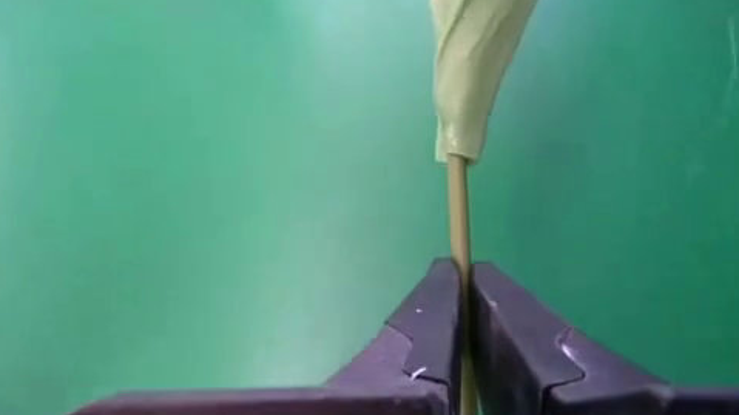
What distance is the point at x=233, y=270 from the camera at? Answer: roughly 7.5 inches
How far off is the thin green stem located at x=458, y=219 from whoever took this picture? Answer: roughly 4.2 inches
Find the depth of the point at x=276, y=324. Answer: roughly 7.1 inches
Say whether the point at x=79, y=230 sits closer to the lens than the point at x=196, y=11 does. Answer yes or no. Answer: yes
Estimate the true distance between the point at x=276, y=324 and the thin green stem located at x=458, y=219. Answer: roughly 3.9 inches
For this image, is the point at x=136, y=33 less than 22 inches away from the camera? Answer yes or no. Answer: yes
